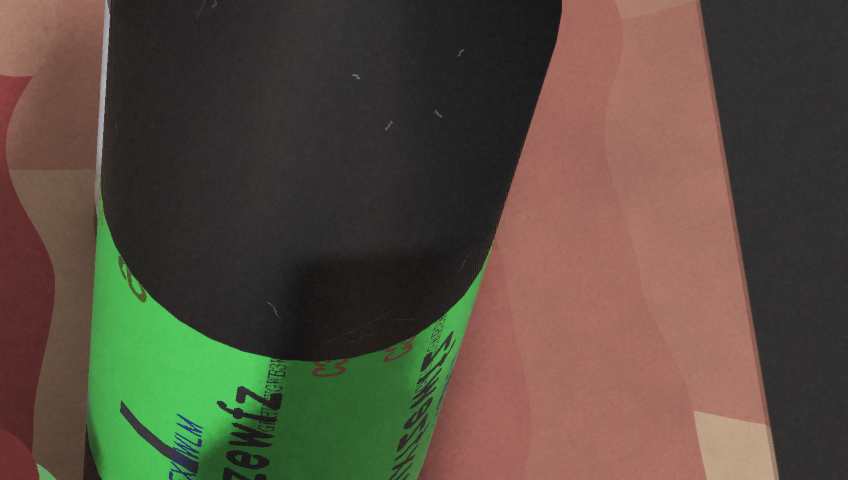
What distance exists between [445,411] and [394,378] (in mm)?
154

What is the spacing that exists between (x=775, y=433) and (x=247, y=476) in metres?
0.87

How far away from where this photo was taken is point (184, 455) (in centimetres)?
60.4

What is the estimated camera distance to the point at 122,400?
60.8cm

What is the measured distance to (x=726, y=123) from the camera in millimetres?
1539

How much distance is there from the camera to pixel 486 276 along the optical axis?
75.0cm

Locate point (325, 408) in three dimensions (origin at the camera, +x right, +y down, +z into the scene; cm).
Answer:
(-2.2, 3.7, 57.4)

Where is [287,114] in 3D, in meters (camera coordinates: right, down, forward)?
(-0.025, -0.023, 0.481)

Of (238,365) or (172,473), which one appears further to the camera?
(172,473)

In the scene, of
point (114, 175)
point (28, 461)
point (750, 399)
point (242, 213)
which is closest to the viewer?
point (242, 213)

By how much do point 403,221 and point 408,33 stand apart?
48 millimetres

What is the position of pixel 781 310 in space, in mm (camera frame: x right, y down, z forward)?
(202, 40, 1479)

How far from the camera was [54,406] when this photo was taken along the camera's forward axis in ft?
2.33

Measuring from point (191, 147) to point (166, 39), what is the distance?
0.02m

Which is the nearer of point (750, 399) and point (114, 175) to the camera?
point (114, 175)

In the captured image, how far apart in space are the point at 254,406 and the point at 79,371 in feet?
0.51

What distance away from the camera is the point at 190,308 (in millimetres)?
547

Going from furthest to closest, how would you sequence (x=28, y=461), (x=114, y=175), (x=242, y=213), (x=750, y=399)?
(x=750, y=399)
(x=28, y=461)
(x=114, y=175)
(x=242, y=213)

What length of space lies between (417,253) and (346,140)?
47mm

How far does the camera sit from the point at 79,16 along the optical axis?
2.545 ft

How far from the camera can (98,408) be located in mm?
634

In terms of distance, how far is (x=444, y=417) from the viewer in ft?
2.38

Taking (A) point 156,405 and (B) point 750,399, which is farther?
(B) point 750,399
